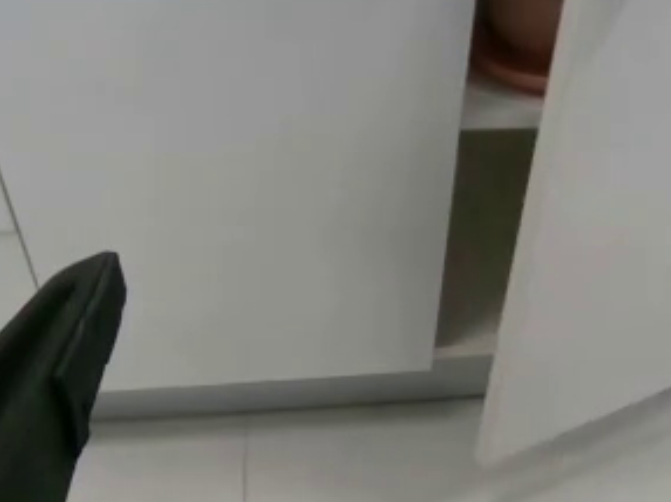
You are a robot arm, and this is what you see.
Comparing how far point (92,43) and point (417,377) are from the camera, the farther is point (417,377).
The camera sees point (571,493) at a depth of eighty-four centimetres.
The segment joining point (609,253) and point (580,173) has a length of eleven centimetres.
